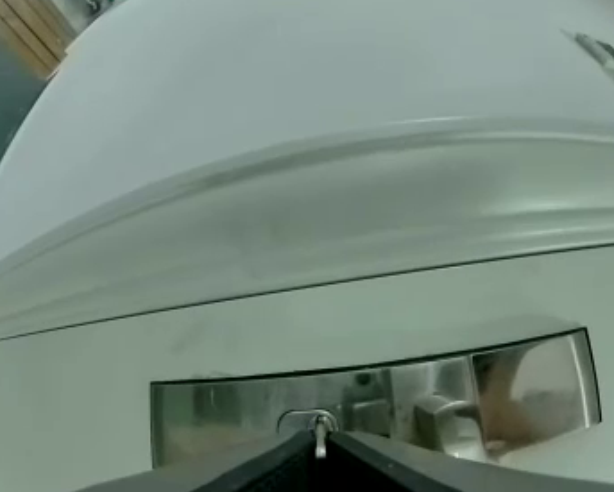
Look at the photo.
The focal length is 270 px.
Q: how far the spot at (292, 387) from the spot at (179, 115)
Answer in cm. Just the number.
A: 32.3
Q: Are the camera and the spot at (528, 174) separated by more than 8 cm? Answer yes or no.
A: yes
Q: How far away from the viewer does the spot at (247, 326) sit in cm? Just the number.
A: 17.6
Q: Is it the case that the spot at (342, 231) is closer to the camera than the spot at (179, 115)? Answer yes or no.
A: yes
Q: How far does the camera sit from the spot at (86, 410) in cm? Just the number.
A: 17.7
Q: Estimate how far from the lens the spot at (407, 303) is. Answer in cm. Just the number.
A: 16.3
